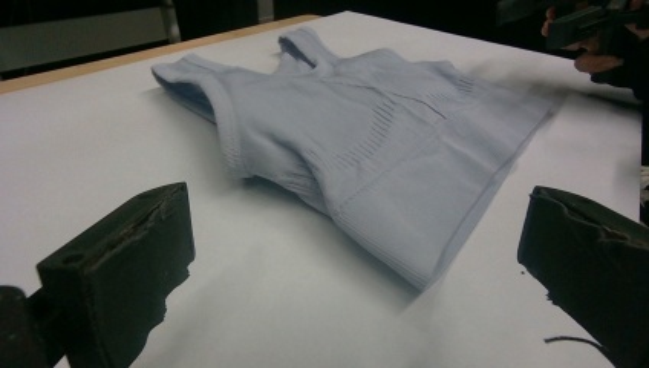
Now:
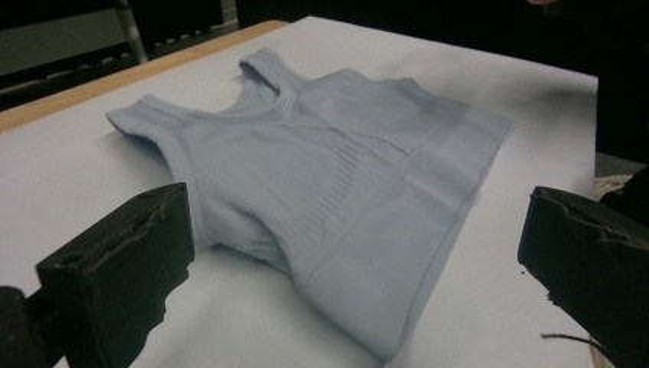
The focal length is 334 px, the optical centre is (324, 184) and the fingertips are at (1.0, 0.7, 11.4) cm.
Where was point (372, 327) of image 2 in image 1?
[405, 255]
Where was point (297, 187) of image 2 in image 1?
[333, 133]
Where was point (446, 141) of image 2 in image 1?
[483, 113]
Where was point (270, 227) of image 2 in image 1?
[306, 157]
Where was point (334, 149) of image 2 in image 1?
[371, 106]
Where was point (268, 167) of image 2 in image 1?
[306, 114]
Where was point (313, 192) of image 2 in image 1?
[348, 138]
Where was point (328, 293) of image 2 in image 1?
[362, 221]
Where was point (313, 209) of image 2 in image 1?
[348, 152]
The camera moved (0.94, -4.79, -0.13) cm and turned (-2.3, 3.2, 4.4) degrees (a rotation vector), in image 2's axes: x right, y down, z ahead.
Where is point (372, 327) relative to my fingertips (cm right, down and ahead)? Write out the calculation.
Same point in image 1: (405, 255)
Lens distortion: small
Without the rotation = (405, 255) rotated by (2.3, -3.2, -4.4) degrees = (390, 235)
Shift in y = 235 − 327 = -92 px
Pixels from centre = 235 − 184 = 51 px
Depth = (focal length × move down − pixels from centre × move ahead) / shift = (334 × (-4.79) − 51 × (-0.13)) / (-92) = (-1599.86 − (-6.63)) / (-92) = -1593.23 / (-92) = 17.3 cm
Right of the camera = (x − centre x) × depth / focal length = (372 − 324) × 17.3 / 334 = 2.5 cm
Down from the camera = (y − centre y) × depth / focal length = (327 − 184) × 17.3 / 334 = 7.4 cm
Offset = (right, down, depth) − fingertips = (2.5, 7.4, 17.3) − (1.0, 0.7, 11.4) = (1.5, 6.7, 5.9) cm
Between the fingers? no
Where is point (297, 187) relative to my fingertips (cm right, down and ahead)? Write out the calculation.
Same point in image 1: (333, 133)
Lens distortion: small
Without the rotation = (333, 133) rotated by (2.3, -3.2, -4.4) degrees = (310, 119)
Shift in y = 119 − 187 = -68 px
Pixels from centre = 119 − 184 = -65 px
Depth = (focal length × move down − pixels from centre × move ahead) / shift = (334 × (-4.79) − (-65) × (-0.13)) / (-68) = (-1599.86 − 8.45) / (-68) = -1608.31 / (-68) = 23.7 cm
Right of the camera = (x − centre x) × depth / focal length = (297 − 324) × 23.7 / 334 = -1.9 cm
Down from the camera = (y − centre y) × depth / focal length = (187 − 184) × 23.7 / 334 = 0.2 cm
Offset = (right, down, depth) − fingertips = (-1.9, 0.2, 23.7) − (1.0, 0.7, 11.4) = (-2.9, -0.5, 12.3) cm
Between the fingers? no
